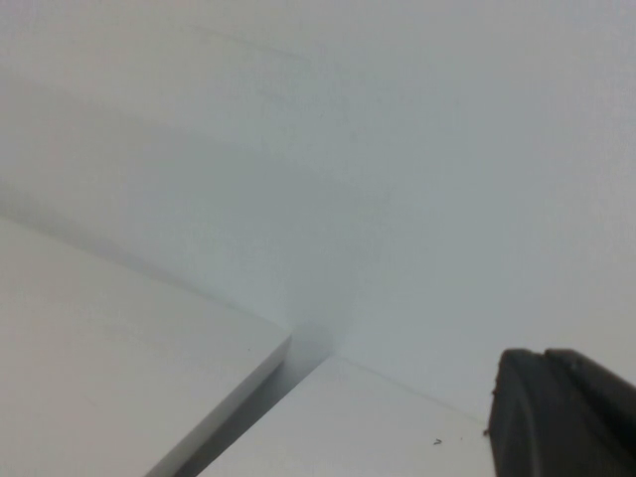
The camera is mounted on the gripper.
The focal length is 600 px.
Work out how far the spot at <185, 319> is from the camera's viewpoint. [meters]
Close to 0.559 m.

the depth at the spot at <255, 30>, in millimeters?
500 mm, roughly.

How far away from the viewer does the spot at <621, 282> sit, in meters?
Maybe 0.436 m.

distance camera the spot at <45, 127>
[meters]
Maybe 0.625 m.

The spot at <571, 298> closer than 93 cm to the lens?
yes

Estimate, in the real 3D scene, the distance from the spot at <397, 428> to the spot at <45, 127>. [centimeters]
Approximately 45.8 cm.

